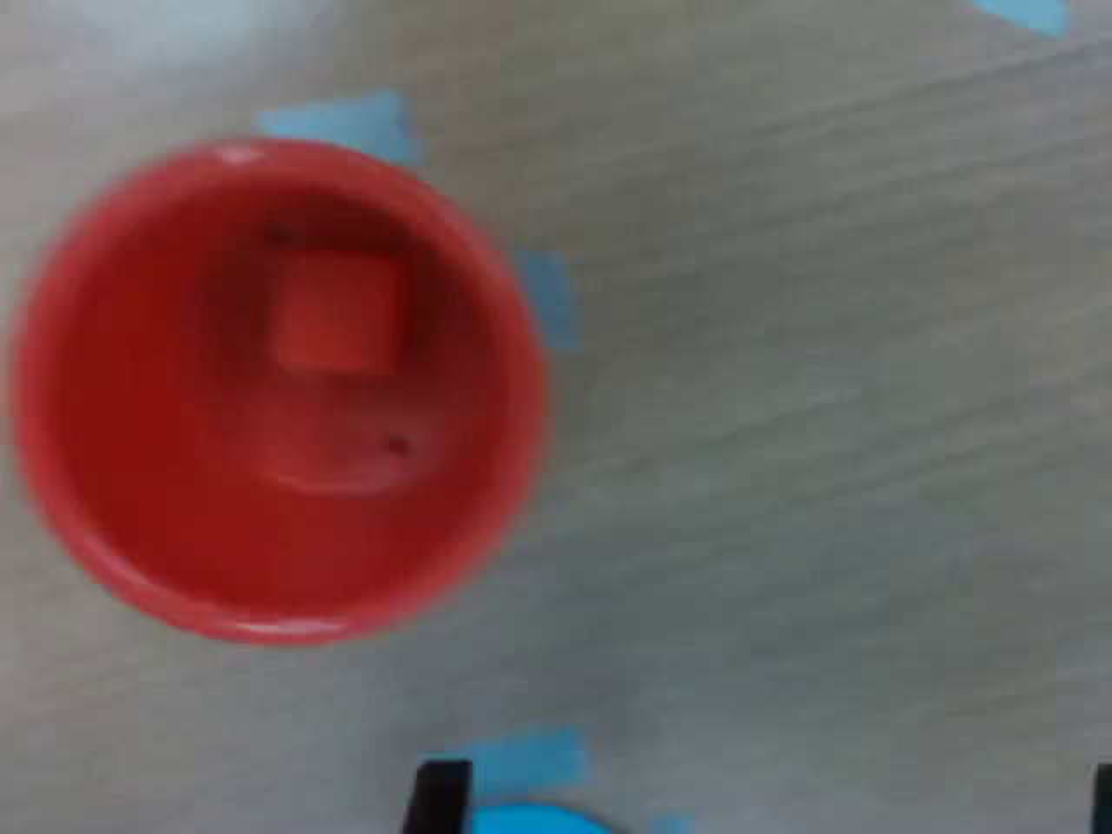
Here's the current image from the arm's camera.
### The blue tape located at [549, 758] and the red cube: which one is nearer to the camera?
the red cube

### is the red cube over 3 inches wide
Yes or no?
no

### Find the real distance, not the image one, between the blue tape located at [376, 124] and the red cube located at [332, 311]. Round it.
2 inches

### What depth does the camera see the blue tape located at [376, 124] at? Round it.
10 inches

